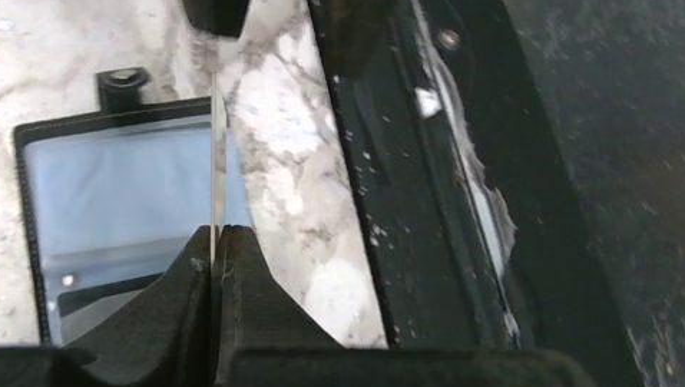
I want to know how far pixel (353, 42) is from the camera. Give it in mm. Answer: 115mm from the camera.
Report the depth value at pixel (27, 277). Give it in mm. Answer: Roughly 261mm from the viewpoint.
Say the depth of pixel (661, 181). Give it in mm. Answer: 385mm.
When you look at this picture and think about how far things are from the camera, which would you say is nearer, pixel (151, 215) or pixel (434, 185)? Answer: That would be pixel (151, 215).
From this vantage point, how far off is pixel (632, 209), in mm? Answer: It's 371mm away.
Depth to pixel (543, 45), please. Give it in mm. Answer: Roughly 389mm.
